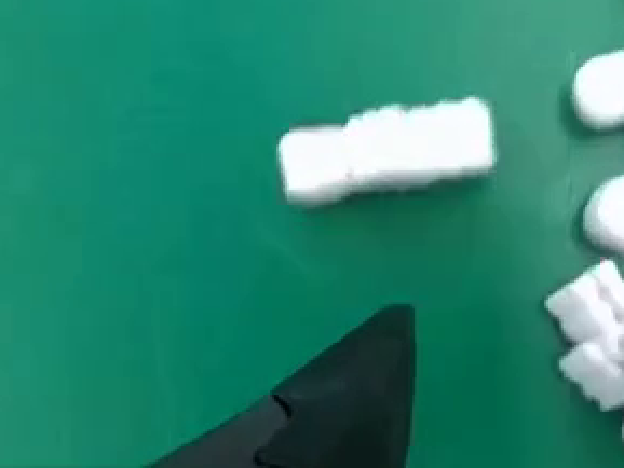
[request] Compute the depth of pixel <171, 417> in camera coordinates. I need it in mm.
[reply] Roughly 128 mm
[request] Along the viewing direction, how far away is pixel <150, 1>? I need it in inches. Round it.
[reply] Roughly 5 in
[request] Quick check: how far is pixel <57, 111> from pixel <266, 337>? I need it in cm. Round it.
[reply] Roughly 5 cm
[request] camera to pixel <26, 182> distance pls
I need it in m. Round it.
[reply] Roughly 0.14 m
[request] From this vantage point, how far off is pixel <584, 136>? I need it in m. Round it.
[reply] Roughly 0.11 m
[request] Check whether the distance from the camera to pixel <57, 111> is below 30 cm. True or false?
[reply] True
